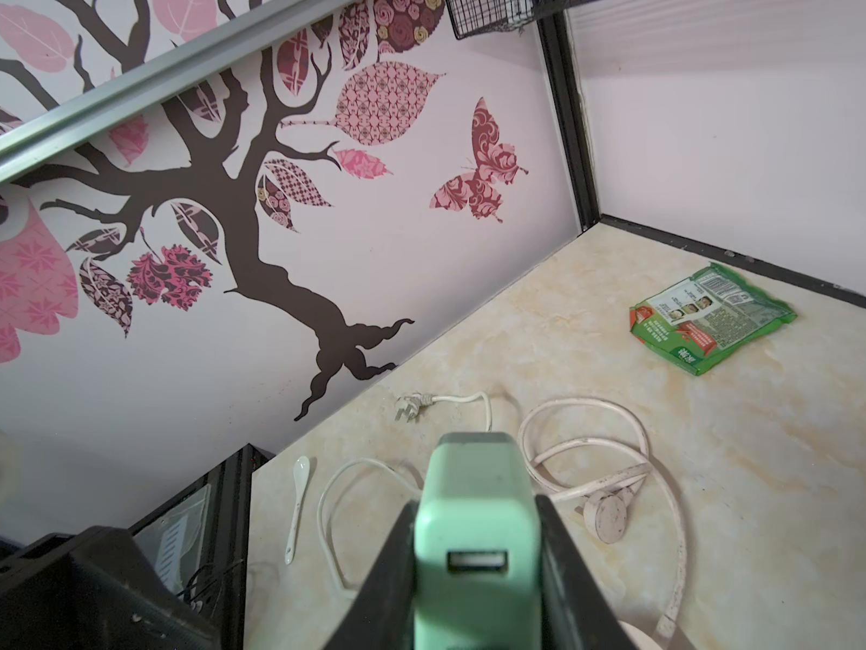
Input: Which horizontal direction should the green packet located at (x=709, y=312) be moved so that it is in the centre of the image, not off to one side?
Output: left
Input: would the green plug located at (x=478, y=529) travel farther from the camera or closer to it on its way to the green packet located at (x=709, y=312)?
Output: farther
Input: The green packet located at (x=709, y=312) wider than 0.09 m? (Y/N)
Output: Y
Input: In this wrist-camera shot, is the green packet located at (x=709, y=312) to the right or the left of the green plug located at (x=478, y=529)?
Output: right
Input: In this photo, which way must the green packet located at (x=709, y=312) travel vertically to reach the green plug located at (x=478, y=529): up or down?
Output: down
